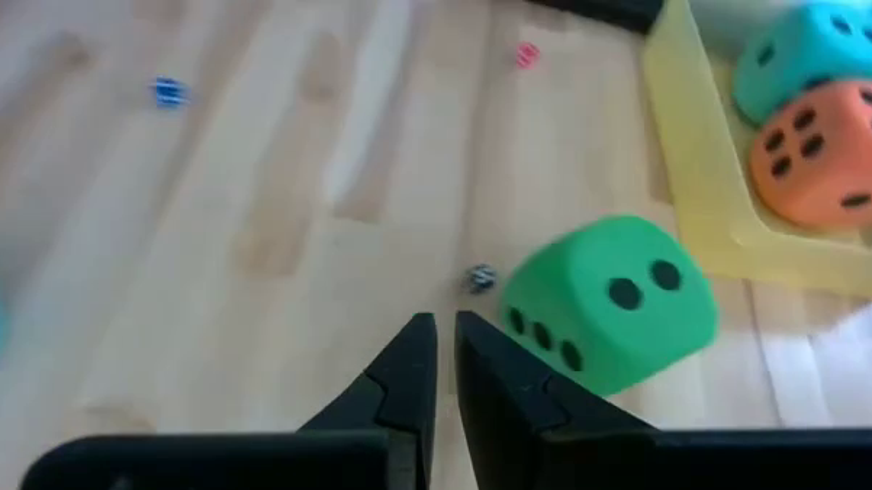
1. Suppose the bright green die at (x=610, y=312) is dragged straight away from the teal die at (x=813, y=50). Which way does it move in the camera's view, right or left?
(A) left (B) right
A
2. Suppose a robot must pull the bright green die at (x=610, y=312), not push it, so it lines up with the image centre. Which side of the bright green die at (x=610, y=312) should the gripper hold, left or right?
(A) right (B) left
B
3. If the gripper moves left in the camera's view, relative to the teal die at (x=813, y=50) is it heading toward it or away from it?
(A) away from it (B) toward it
A
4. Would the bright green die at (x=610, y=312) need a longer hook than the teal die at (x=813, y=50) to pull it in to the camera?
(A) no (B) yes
A
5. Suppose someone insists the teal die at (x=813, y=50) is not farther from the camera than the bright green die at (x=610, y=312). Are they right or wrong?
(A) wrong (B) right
A
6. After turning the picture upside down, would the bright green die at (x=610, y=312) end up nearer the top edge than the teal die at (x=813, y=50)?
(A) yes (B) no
A
